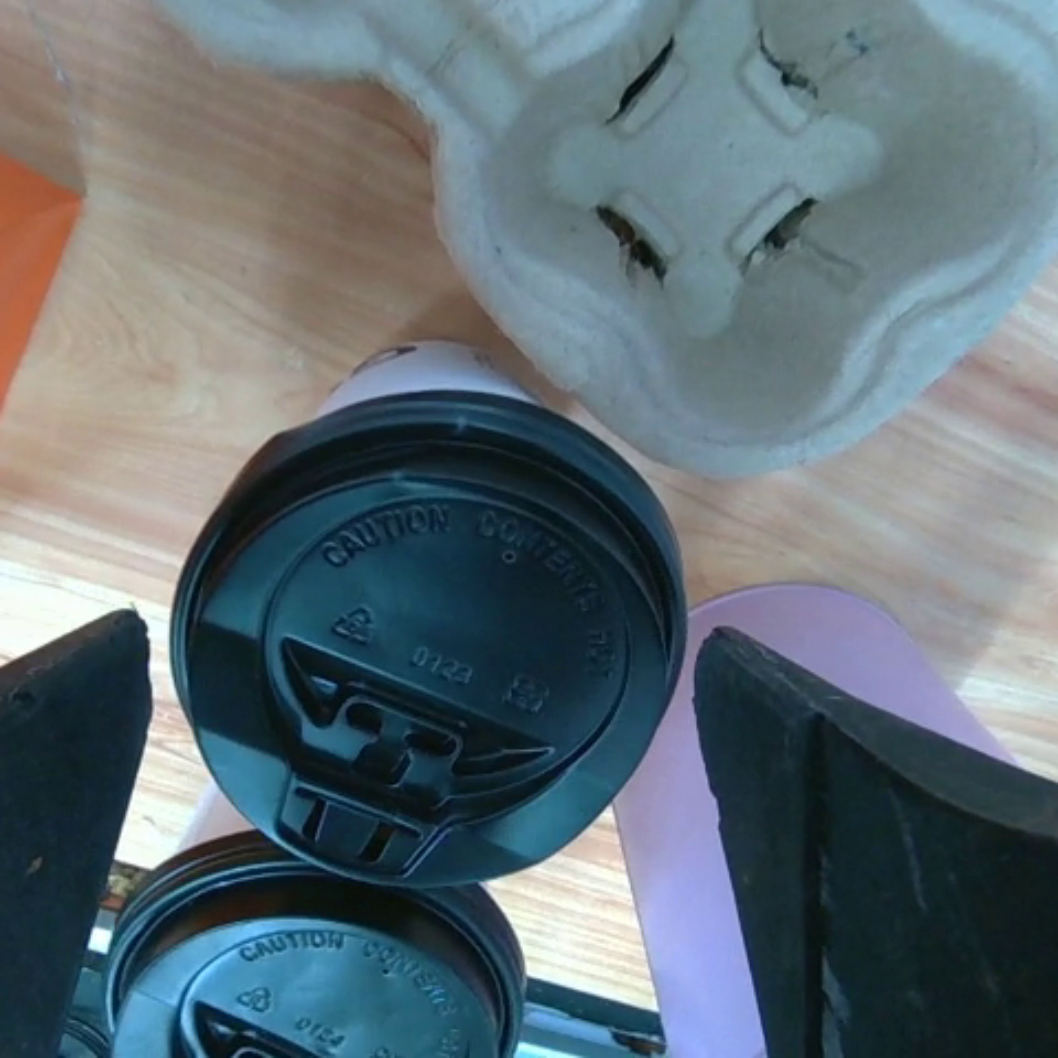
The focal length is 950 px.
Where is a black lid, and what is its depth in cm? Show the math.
Pixel: (430, 622)
Opposite edges: (314, 861), (540, 408)
Size in the image = √((540 − 314)² + (861 − 408)²) = 506 px
True size ≈ 8.8 cm
Depth = focal length × true size ÷ size in the image = 950 × 8.8 ÷ 506 = 16.5 cm
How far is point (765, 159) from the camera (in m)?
0.204
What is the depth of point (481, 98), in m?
0.161
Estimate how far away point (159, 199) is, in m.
0.236
